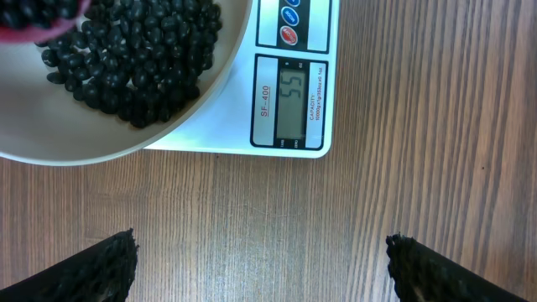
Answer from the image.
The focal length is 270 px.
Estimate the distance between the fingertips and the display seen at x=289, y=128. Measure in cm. approx 12.0 cm
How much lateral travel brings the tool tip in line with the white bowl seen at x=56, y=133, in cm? My estimate is 11.7 cm left.
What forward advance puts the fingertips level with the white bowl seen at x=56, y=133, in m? 0.068 m or so.
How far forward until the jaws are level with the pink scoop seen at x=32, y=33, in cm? 11.4 cm or so.
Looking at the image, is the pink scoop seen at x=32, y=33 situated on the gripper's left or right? Should be left.
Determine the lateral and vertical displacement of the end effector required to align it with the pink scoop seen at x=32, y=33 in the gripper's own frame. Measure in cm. Shift 14.9 cm left and 6.4 cm up.
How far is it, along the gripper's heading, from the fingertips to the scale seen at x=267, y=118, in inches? About 4.7 in, forward only.
